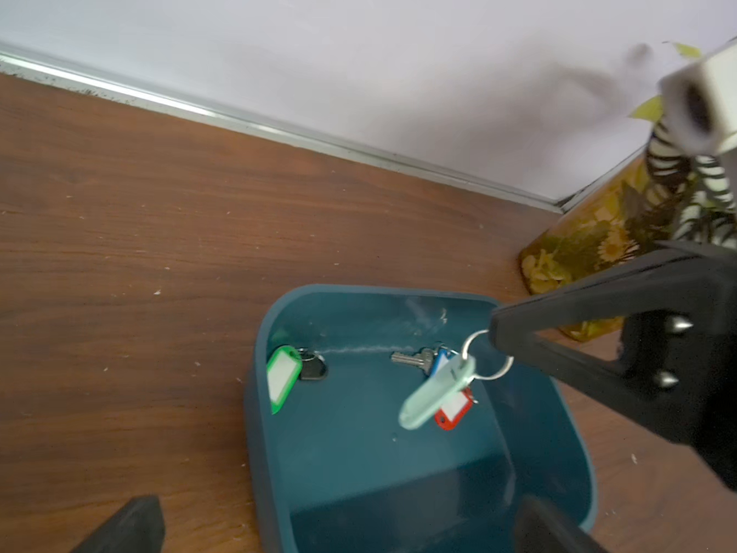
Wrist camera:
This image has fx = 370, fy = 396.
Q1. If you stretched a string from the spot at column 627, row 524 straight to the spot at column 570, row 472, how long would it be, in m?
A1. 0.167 m

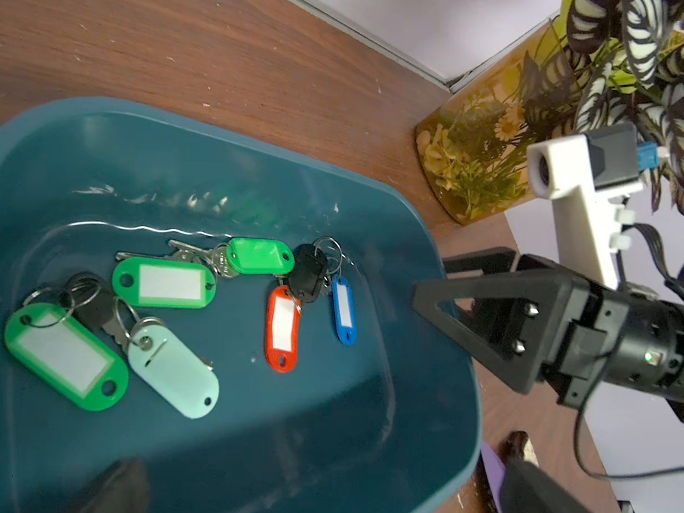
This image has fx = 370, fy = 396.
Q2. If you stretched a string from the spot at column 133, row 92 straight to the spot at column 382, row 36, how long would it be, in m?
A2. 0.397 m

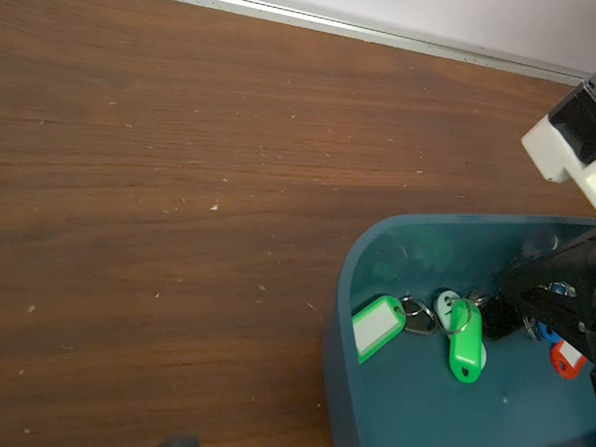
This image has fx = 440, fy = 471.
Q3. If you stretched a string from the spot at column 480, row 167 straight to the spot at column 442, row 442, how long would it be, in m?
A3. 0.211 m

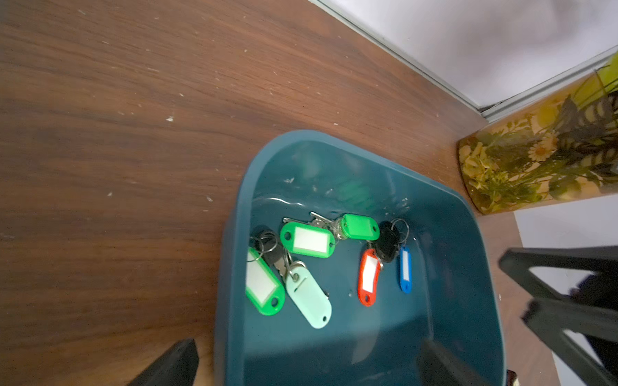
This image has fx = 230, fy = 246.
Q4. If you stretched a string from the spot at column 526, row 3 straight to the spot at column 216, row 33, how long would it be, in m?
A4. 0.433 m

